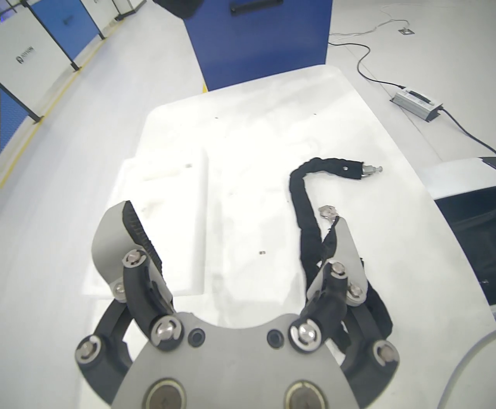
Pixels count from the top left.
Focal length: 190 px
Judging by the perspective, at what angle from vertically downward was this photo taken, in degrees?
32
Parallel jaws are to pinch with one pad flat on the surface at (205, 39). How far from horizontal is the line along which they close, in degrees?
1
